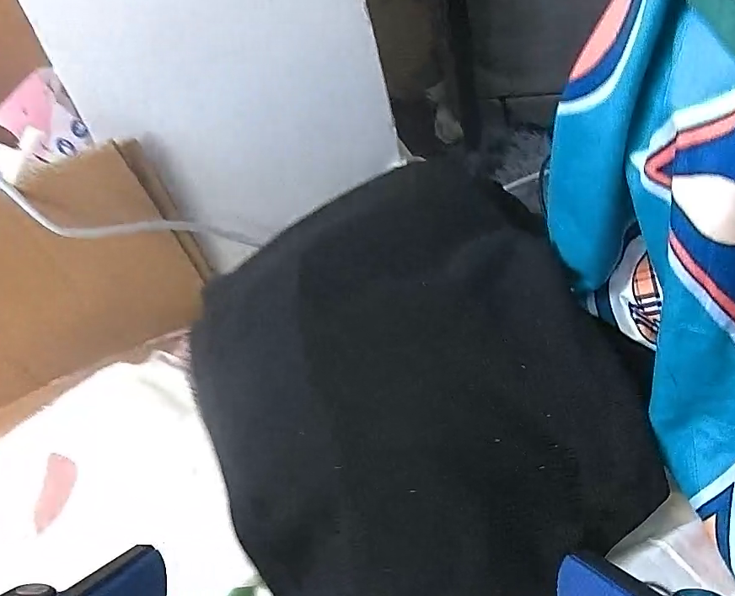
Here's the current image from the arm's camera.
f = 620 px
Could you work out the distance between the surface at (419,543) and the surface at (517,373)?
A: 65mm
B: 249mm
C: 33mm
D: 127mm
D
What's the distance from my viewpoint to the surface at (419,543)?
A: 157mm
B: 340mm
B
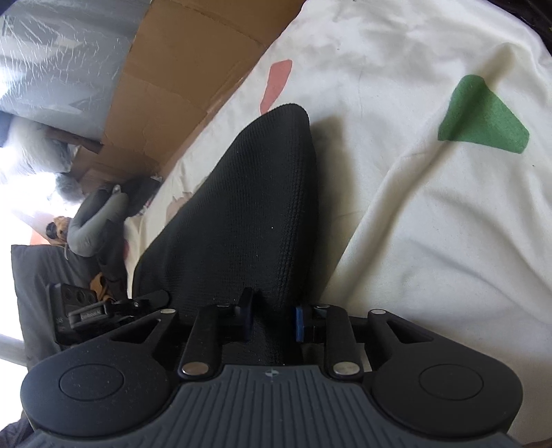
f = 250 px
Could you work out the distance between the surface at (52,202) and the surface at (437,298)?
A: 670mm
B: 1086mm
B
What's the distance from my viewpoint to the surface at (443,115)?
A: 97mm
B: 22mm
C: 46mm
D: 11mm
A
